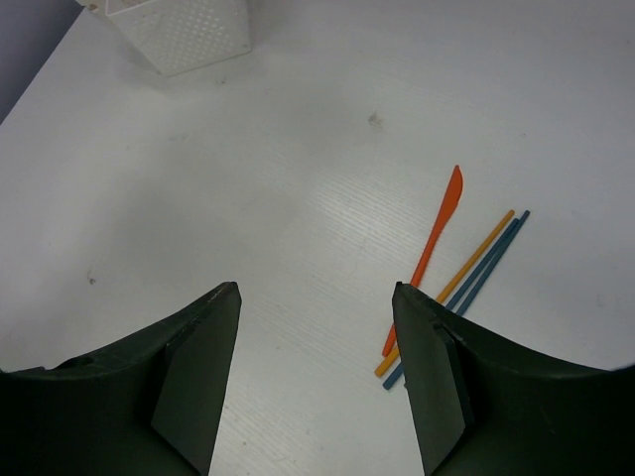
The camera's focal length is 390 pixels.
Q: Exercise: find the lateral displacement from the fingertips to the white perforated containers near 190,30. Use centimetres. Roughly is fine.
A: Left by 14 centimetres
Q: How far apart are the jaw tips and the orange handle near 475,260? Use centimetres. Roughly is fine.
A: Roughly 24 centimetres
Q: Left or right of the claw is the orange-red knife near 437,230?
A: Right
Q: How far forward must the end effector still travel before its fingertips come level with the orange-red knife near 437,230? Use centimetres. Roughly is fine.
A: Roughly 16 centimetres
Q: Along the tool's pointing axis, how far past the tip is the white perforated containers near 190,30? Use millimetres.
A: Roughly 361 millimetres
